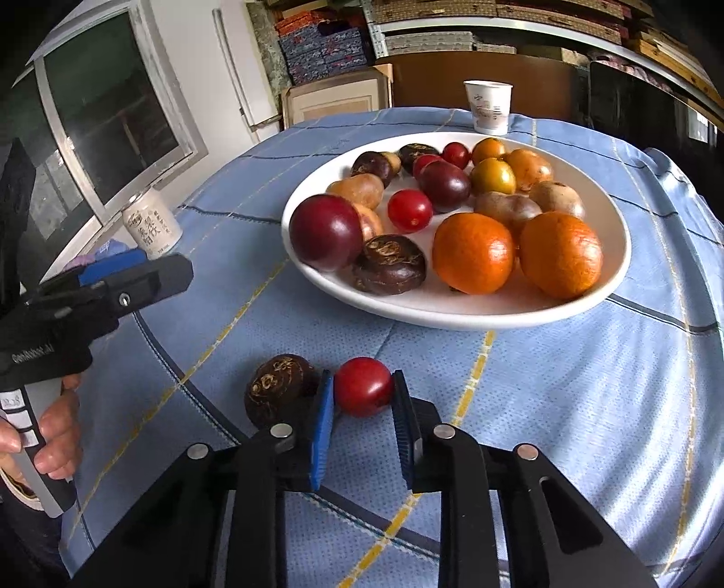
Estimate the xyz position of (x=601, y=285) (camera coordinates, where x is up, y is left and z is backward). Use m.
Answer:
(0.011, -0.112, -0.097)

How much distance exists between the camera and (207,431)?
0.437ft

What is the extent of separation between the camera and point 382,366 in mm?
120

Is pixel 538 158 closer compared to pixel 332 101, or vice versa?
pixel 538 158

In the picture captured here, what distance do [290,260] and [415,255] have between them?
0.365 ft

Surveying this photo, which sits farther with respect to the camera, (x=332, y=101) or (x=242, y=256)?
(x=332, y=101)

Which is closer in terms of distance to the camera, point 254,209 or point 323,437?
point 323,437

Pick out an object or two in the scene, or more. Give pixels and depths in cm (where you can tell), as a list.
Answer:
- dark water chestnut (278, 394)
- blue checked tablecloth (566, 385): 10.9 cm
- white plate (453, 312)
- red cherry tomato (363, 391): 11.2 cm

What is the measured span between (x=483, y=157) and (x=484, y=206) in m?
0.11

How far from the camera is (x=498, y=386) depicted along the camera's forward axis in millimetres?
120

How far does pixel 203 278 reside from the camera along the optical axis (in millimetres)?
233

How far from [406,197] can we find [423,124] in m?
0.35

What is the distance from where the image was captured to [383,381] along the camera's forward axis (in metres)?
0.12

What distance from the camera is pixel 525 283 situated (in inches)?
5.31

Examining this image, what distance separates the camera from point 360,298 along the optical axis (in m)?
0.12

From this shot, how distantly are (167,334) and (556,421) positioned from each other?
27.8 centimetres

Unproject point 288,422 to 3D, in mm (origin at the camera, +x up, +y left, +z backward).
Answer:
(-38, 26, -86)

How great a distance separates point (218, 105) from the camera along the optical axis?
38.71 inches
